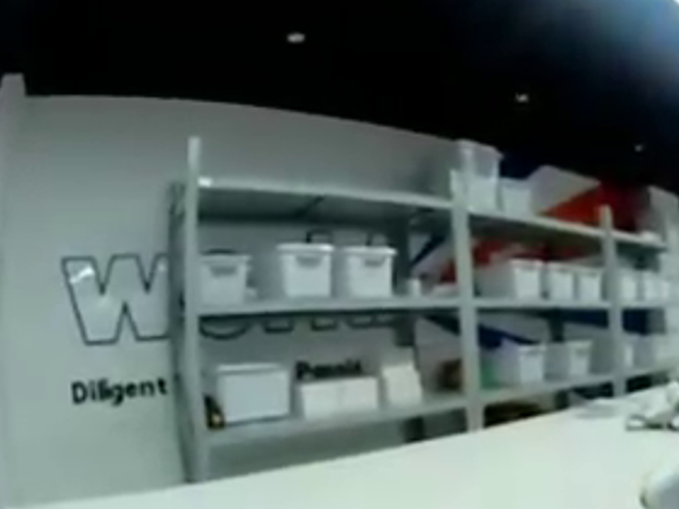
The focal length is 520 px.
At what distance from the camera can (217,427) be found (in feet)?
7.732

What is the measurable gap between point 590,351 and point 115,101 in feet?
13.226

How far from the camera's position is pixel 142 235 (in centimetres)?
274.9

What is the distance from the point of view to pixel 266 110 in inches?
135.29

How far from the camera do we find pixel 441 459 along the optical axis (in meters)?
1.063

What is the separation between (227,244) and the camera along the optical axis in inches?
116.94

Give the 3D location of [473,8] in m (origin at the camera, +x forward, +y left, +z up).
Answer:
(2.867, -0.725, 1.551)

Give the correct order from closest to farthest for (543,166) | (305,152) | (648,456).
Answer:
(648,456) < (305,152) < (543,166)

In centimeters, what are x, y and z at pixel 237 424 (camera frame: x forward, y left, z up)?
(237.9, 51.7, -79.4)

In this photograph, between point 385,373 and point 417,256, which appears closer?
point 385,373

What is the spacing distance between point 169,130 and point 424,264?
6.391 ft

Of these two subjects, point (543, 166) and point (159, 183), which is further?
point (543, 166)

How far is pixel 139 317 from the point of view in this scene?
8.568 feet

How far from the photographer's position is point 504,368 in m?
3.417

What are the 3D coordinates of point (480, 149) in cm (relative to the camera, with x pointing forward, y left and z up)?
(321.3, -87.6, 69.6)

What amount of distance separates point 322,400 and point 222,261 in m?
0.883

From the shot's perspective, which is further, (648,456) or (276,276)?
(276,276)

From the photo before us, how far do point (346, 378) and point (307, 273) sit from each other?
684 millimetres

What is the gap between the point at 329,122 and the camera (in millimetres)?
3675

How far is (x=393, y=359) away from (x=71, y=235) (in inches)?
80.07

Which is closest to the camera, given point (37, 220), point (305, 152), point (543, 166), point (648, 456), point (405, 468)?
point (648, 456)

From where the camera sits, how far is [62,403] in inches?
90.34

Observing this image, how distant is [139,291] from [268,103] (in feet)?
4.955
